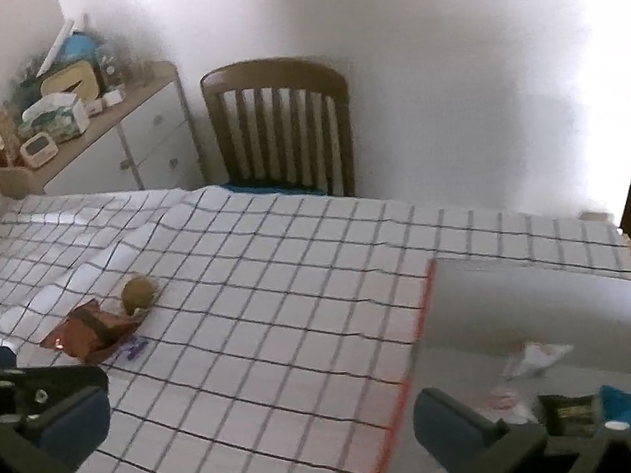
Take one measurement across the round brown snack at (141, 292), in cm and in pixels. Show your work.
True size ≈ 4.9 cm
Edges: (121, 304), (157, 284)
Apparent size = sqrt((157 - 121)^2 + (304 - 284)^2) = 41 px
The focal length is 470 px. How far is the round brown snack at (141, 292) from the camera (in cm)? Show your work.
Distance from the camera = focal length * true size / apparent size = 470 * 4.9 / 41 = 56.2 cm
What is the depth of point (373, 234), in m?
0.567
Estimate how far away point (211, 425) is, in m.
0.414
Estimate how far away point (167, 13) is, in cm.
114.2
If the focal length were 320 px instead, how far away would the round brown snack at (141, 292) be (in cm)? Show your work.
Distance from the camera = focal length * true size / apparent size = 320 * 4.9 / 41 = 38.2 cm
